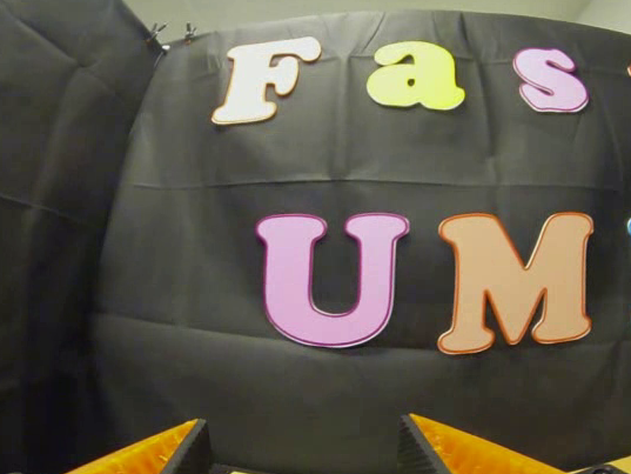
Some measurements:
### Give me the depth of the point at column 382, row 4. (Unit: m)
roughly 1.964 m

### Nearer to camera: the point at column 488, row 45, or the point at column 568, row 219?
the point at column 568, row 219

### Find the distance between the point at column 241, row 182 and the camera. (Unit: m)
roughly 0.852 m

### Who's farther from the camera here, the point at column 105, row 180 or the point at column 534, row 128?
the point at column 105, row 180

### I want to know how far the point at column 539, row 51 is from the camera. (Unit: m)
roughly 0.747 m

